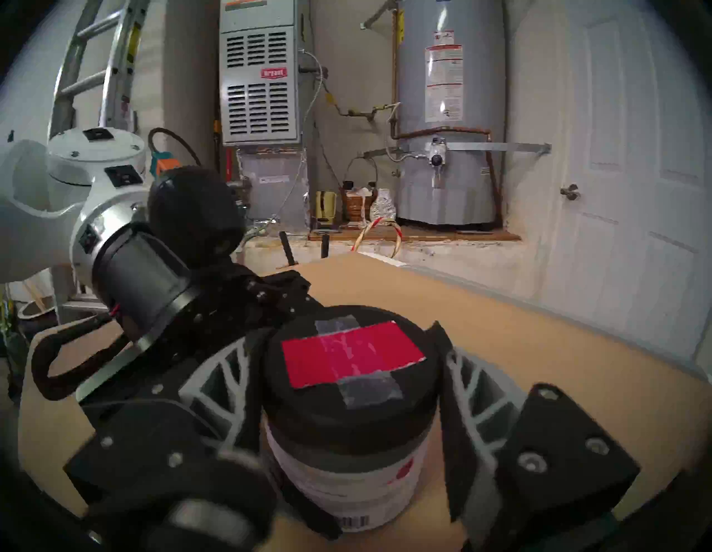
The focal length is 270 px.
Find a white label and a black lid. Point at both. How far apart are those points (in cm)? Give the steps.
White label: pixel (364, 501), depth ≈ 9.3 cm
Black lid: pixel (312, 416), depth ≈ 8.0 cm
Gap across the image ≈ 4.8 cm
Depth gap = 9.3 - 8.0 = 1.3 cm
Total distance = √(gap across the image² + depth gap²) = √(4.8² + 1.3²) = 5.0 cm
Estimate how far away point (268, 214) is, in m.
1.442
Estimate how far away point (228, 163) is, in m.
1.511
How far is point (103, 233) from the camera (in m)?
0.126
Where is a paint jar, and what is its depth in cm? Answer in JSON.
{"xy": [352, 374], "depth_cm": 9.5}
